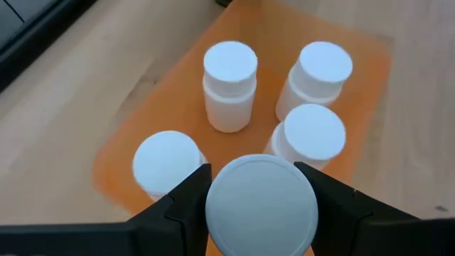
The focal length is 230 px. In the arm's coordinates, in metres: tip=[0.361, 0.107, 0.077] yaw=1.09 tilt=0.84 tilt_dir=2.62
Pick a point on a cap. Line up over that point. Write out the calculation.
Cap: at (262, 203)
Where the gripper would land: (250, 170)
Gap right in the image ~ -0.001 m
Gap up in the image ~ -0.021 m
Image right, in the arm's axes = (cos(yaw), sin(yaw)) = (cos(1.09), sin(1.09)) = (0.462, 0.887)
Image up, in the arm's axes = (-sin(yaw), cos(yaw)) = (-0.887, 0.462)
Move = gap right * image right + gap up * image up = -0.001 * (0.462, 0.887) + (-0.021) * (-0.887, 0.462) = (0.018, -0.011) m
Target = tip + move = (0.361, 0.107) + (0.018, -0.011) = (0.379, 0.096) m
Distance to move = sqrt(0.018**2 + (-0.011)**2) = 0.021 m
Lined up before moving (within 0.02 m)? 0.021 >= 0.02, so no
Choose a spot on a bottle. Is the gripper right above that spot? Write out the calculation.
Bottle: at (167, 163)
Where the gripper would land: (250, 170)
Gap right in the image ~ -0.042 m
Gap up in the image ~ 0.007 m
Image right, in the arm's axes = (cos(yaw), sin(yaw)) = (cos(1.09), sin(1.09)) = (0.462, 0.887)
Image up, in the arm's axes = (-sin(yaw), cos(yaw)) = (-0.887, 0.462)
Move = gap right * image right + gap up * image up = -0.042 * (0.462, 0.887) + 0.007 * (-0.887, 0.462) = (-0.026, -0.034) m
Target = tip + move = (0.361, 0.107) + (-0.026, -0.034) = (0.335, 0.073) m
Distance to move = sqrt((-0.026)**2 + (-0.034)**2) = 0.043 m
Lined up (within 0.02 m)? 0.043 >= 0.02, so no
